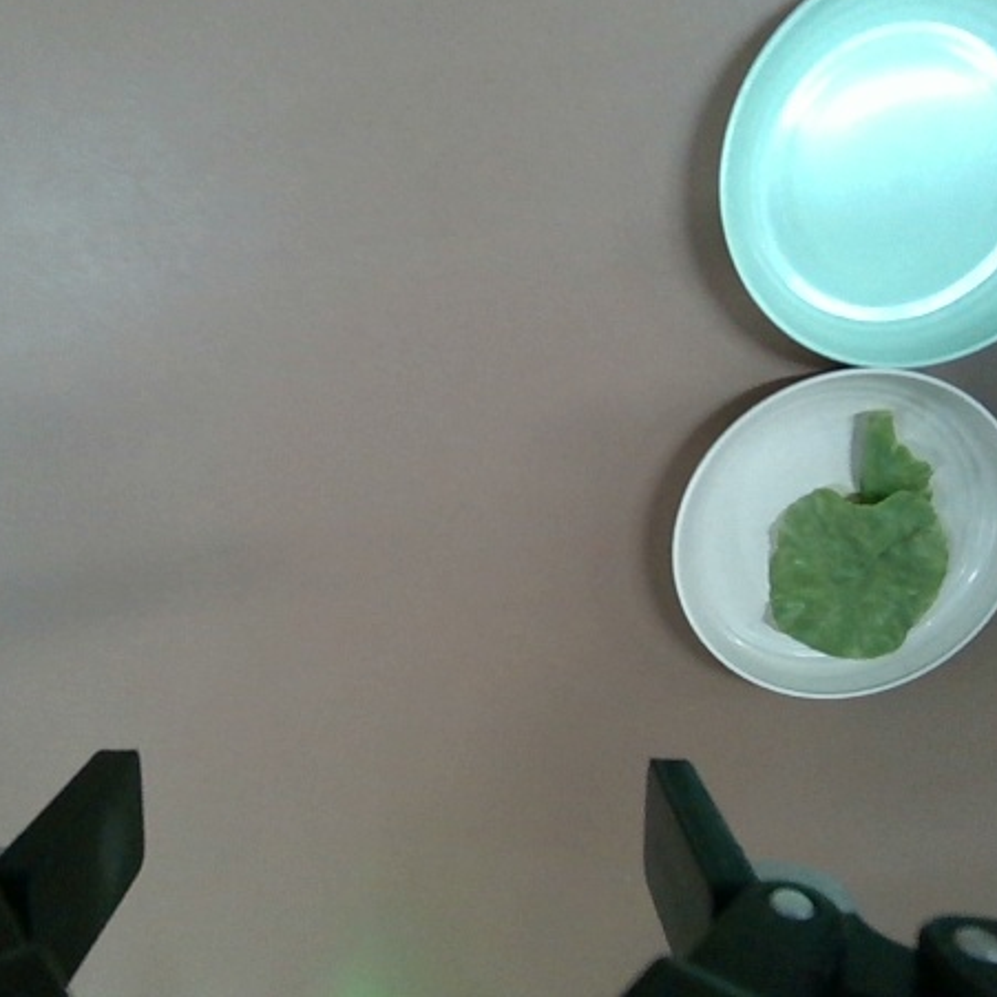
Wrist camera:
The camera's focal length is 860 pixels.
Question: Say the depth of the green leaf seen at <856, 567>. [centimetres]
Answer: Maybe 49.4 centimetres.

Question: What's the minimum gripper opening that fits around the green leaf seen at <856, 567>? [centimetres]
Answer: 10.0 centimetres or so.

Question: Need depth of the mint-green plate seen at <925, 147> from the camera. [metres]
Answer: The depth is 0.434 metres.

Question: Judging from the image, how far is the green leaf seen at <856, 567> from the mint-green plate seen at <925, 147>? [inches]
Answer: 9.0 inches

